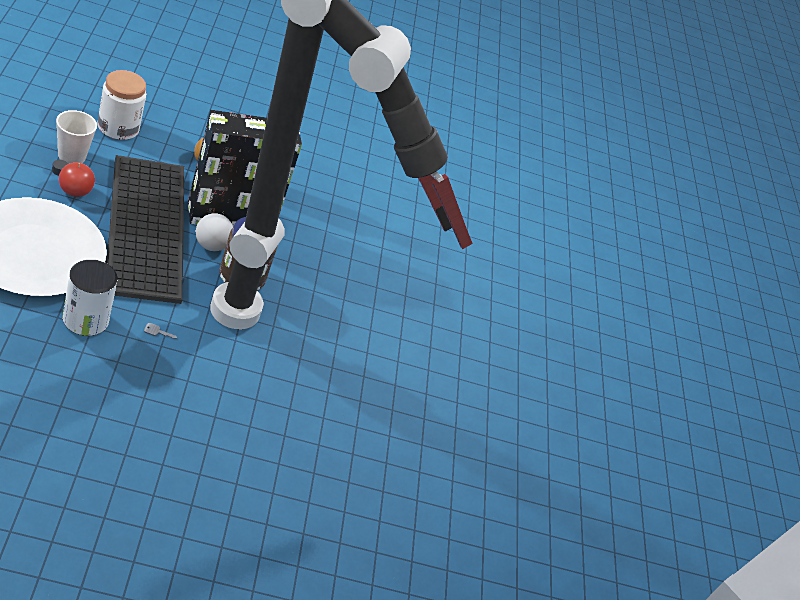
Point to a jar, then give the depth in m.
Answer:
[122,105], 2.118 m

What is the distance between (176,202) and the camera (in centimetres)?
208.5

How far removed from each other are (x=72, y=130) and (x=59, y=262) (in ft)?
1.043

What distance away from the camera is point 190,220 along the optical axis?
207.7 cm

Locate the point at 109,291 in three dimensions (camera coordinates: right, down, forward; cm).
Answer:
(-45.8, -1.3, 176.8)

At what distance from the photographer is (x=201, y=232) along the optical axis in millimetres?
2008

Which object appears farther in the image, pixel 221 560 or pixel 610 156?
pixel 610 156

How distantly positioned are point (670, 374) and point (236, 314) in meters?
0.876

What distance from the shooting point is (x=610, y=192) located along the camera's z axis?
8.506 ft

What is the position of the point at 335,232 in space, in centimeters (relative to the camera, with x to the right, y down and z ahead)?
(-12.6, -13.2, 219.4)

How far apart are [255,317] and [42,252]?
37.8cm

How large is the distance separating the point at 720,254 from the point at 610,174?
0.316m

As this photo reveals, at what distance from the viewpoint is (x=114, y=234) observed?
1.983m

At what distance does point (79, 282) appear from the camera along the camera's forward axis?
1751 millimetres

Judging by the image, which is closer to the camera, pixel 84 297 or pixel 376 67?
pixel 376 67

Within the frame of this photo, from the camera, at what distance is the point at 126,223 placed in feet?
6.597

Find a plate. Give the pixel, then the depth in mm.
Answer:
(44, 245), 1926 mm

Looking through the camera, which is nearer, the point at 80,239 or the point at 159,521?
the point at 159,521

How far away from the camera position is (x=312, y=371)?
1924mm
